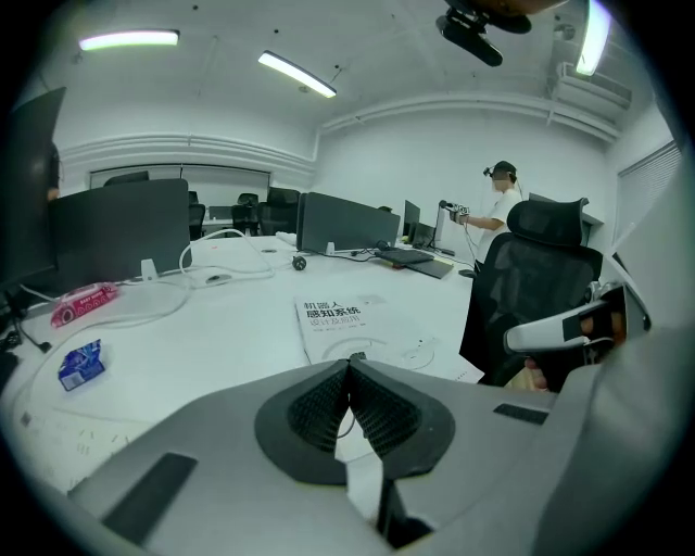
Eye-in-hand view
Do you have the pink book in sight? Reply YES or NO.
NO

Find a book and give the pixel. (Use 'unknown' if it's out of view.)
(345, 325)

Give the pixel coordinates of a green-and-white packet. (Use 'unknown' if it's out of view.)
unknown

